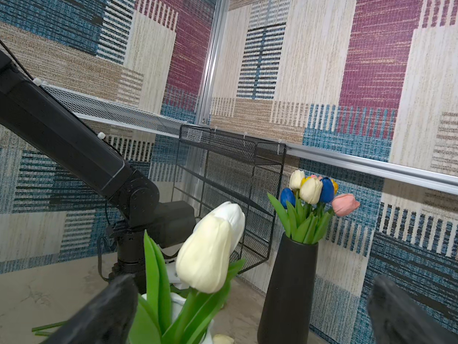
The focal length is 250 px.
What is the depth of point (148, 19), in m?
0.752
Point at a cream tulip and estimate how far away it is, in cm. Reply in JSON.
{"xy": [203, 254], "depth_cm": 20.1}
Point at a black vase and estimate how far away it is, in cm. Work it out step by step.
Location: (284, 325)
Edge pixels: (265, 296), (311, 303)
Apparent span = √((311 - 265)² + (303 - 296)²) = 47 px
Physical span ≈ 8.8 cm
Depth = focal length × physical span / apparent span = 250 × 8.8 / 47 = 46.8 cm
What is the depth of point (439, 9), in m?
0.499
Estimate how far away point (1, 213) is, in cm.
57.8
